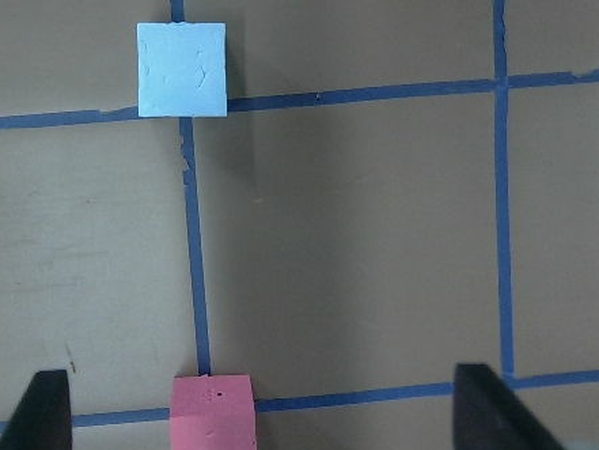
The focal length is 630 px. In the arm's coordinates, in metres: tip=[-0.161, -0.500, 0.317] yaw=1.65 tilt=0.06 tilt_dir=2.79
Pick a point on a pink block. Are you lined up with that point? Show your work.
Pink block: at (213, 424)
Going straight down, the gripper lands at: (217, 206)
Gap right in the picture ≈ -0.008 m
Gap up in the picture ≈ -0.146 m
Picture right, in the arm's axes = (cos(yaw), sin(yaw)) = (cos(1.65), sin(1.65)) = (-0.079, 0.997)
Picture up, in the arm's axes = (-sin(yaw), cos(yaw)) = (-0.997, -0.079)
Move = gap right · picture right + gap up · picture up = -0.008 · (-0.079, 0.997) + (-0.146) · (-0.997, -0.079) = (0.146, 0.004) m
Goal = tip + move = (-0.161, -0.500) + (0.146, 0.004) = (-0.015, -0.496) m
Distance to move = √(0.146² + 0.004²) = 0.146 m
Lined up (within 0.02 m)? 0.146 ≥ 0.02, so no
